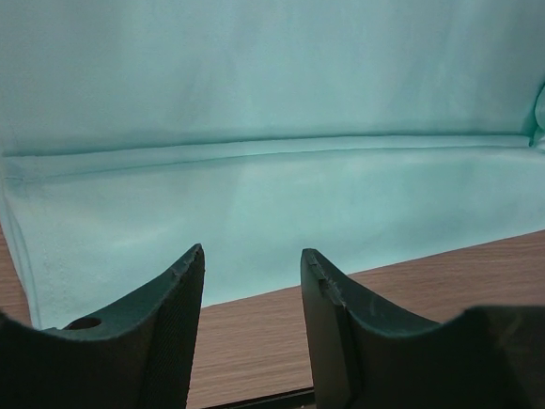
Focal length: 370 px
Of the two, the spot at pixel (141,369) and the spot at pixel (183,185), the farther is the spot at pixel (183,185).
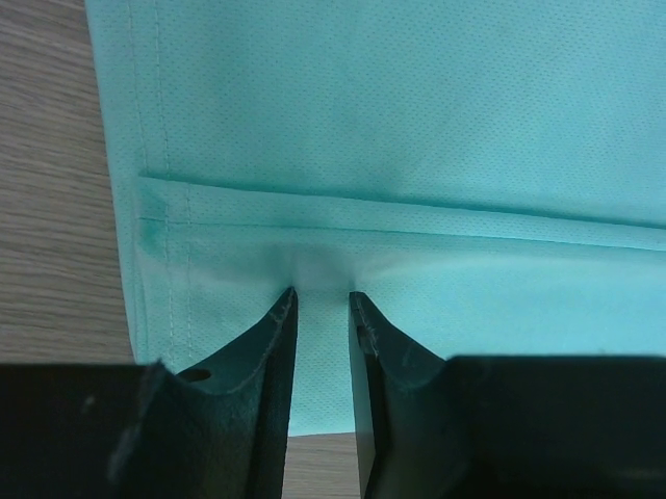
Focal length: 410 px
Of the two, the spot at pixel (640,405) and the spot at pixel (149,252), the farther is the spot at pixel (149,252).
